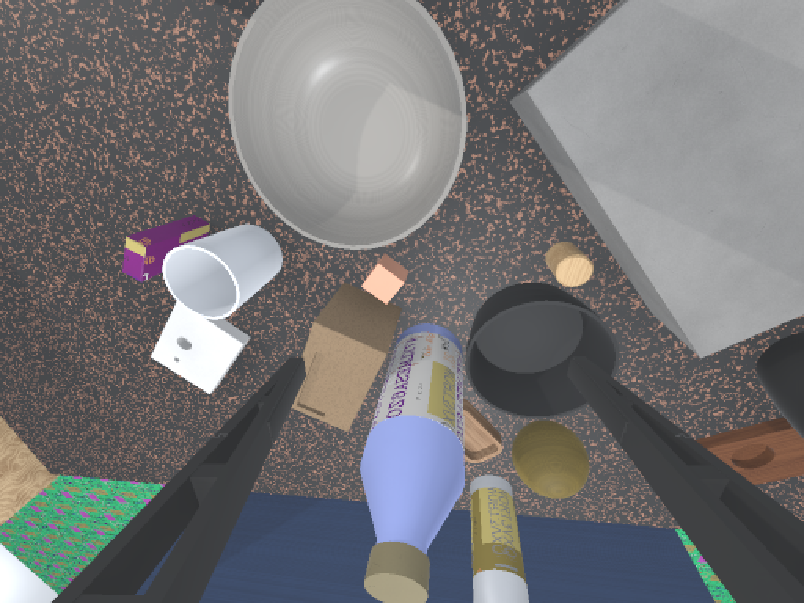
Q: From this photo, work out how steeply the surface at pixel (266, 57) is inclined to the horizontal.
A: ~63 degrees
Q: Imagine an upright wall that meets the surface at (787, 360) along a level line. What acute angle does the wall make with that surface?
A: ~13 degrees
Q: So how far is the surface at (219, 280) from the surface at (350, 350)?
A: ~0.138 m
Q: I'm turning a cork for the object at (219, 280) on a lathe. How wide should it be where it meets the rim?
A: ~0.054 m
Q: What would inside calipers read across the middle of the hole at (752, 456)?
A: ~0.033 m
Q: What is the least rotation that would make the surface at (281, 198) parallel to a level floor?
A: ~69 degrees
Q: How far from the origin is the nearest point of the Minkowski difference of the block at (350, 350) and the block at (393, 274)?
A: ~0.011 m
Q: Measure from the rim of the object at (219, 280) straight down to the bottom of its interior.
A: ~0.066 m
